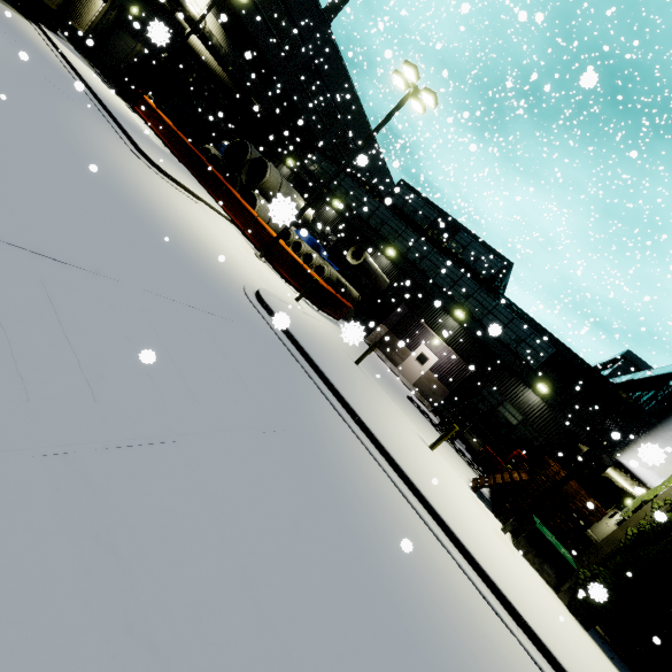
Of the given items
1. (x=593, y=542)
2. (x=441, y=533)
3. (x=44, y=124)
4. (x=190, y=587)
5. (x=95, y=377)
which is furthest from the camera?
(x=593, y=542)

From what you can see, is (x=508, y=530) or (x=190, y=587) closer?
(x=190, y=587)

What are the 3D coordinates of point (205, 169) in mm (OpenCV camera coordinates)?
(-7210, -9180, 19948)

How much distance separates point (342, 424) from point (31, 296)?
6288 mm

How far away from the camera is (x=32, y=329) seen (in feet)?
11.9

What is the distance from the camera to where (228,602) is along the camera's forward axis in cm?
304

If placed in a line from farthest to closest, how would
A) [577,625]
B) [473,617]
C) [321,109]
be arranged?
[321,109]
[577,625]
[473,617]

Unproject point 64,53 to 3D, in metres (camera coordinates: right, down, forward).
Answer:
(-13.84, -14.44, 18.32)

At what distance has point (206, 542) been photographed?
332 cm

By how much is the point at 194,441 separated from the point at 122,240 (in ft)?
15.5

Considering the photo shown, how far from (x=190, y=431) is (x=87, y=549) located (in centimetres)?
178

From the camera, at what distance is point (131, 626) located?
241 centimetres

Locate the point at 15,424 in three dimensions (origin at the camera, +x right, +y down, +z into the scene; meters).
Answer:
(-2.45, 0.67, 2.80)

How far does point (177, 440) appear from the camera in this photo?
4009 mm

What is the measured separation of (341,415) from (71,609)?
686 centimetres

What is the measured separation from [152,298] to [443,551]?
23.9ft

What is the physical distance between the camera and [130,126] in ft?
54.1

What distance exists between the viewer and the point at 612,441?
35.5 ft

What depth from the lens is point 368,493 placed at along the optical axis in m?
6.76

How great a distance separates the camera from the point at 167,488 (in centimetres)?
341

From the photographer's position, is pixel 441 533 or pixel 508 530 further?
pixel 508 530

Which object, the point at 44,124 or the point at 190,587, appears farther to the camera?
the point at 44,124

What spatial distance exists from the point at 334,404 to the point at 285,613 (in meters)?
5.68
